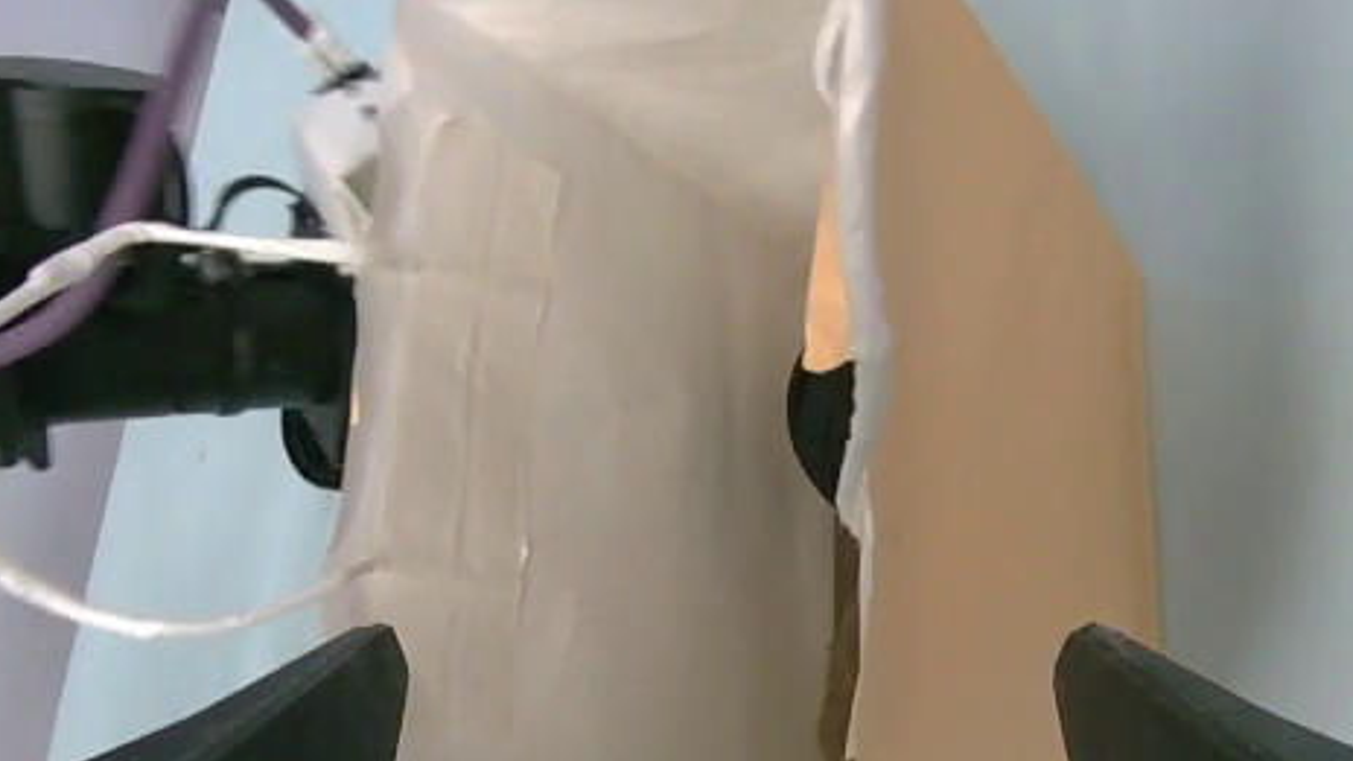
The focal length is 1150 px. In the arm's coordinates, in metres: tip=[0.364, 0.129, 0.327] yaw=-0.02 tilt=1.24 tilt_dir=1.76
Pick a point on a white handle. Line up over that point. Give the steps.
White handle: at (86, 260)
Spot straight below the gripper: (892, 692)
Offset right in the picture ≈ -0.267 m
Offset up in the picture ≈ 0.157 m
Picture right, in the arm's axes = (cos(yaw), sin(yaw)) = (cos(-0.02), sin(-0.02)) = (1.000, -0.020)
Picture up, in the arm's axes = (-sin(yaw), cos(yaw)) = (0.020, 1.000)
Move = offset right × picture right + offset up × picture up = -0.267 × (1.000, -0.020) + 0.157 × (0.020, 1.000) = (-0.264, 0.162) m
Target = tip + move = (0.364, 0.129) + (-0.264, 0.162) = (0.100, 0.291) m
Distance to move = √((-0.264)² + 0.162²) = 0.310 m
Lined up to begin with (within 0.02 m)? 0.310 ≥ 0.02, so no
